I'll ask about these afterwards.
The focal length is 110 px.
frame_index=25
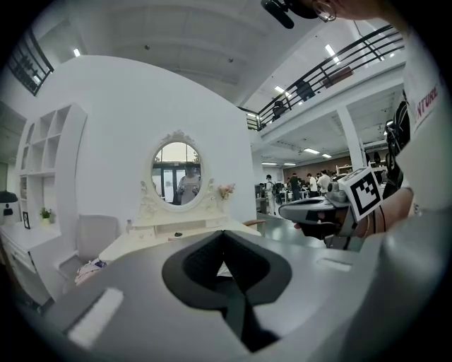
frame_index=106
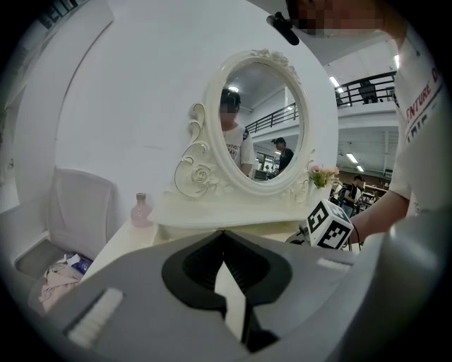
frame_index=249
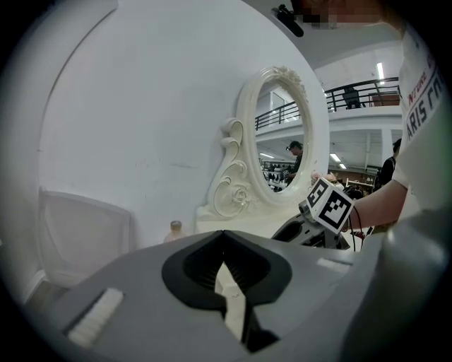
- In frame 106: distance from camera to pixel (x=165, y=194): 32.7 cm
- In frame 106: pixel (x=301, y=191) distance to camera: 49.2 cm
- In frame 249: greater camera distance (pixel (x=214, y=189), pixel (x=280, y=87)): pixel (x=280, y=87)
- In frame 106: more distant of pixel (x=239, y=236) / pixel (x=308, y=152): pixel (x=308, y=152)
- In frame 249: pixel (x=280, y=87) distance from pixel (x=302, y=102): 17.1 cm
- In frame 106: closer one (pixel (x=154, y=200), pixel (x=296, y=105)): pixel (x=154, y=200)
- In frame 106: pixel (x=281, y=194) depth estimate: 45.6 cm
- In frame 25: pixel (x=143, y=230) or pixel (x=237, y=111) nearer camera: pixel (x=143, y=230)
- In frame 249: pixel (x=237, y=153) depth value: 32.3 cm
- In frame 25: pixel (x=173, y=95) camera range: 88.8 cm
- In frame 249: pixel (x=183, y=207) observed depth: 31.8 cm
